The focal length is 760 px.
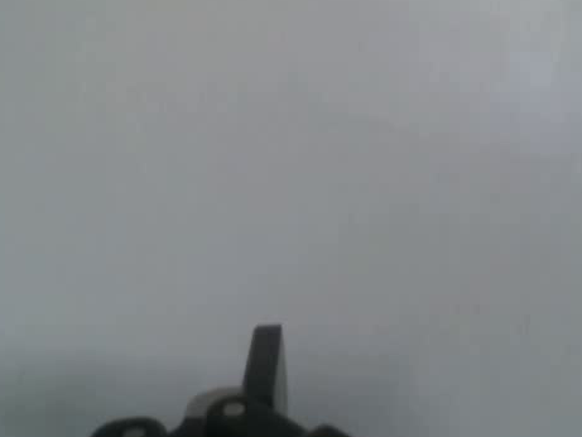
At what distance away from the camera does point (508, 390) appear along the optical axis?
342mm

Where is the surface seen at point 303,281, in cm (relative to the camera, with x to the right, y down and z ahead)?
(0.6, 2.8, 33.9)

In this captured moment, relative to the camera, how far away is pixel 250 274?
339mm

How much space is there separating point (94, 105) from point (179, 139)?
3.9 centimetres

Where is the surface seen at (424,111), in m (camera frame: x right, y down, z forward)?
(0.059, -0.048, 0.338)

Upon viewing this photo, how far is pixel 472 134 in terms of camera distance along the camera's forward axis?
338 millimetres

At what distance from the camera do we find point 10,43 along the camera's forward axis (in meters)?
0.33

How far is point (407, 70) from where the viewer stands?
1.105 ft

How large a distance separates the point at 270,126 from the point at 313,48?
3.9cm

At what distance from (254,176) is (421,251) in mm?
82

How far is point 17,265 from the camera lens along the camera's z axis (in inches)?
13.20

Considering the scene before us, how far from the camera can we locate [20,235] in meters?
0.34

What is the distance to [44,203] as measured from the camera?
33.5 centimetres

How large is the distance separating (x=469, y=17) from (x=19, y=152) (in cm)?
20.5

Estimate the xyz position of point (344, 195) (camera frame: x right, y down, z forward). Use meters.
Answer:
(0.024, -0.010, 0.338)

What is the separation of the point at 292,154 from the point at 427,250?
7.4 centimetres

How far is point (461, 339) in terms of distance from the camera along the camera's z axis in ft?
1.12

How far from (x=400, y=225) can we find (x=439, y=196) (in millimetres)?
22
